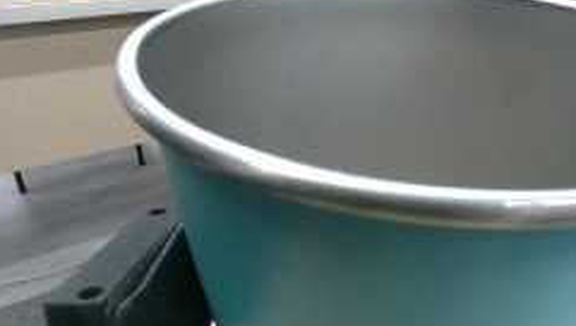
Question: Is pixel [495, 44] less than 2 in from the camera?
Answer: Nope.

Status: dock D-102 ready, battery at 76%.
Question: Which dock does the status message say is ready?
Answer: The status message says dock D-102 is ready.

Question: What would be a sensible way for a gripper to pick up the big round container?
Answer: Pinch its rim gently from above.

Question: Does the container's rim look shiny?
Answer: Yes, the rim has a shiny, silvery look.

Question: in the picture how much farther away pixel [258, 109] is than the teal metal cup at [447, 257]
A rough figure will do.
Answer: Pixel [258, 109] sits 2 in further back.

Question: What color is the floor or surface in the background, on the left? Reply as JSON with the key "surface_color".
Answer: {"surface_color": "grey"}

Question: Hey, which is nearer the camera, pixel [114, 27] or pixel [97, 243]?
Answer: Looks like pixel [114, 27].

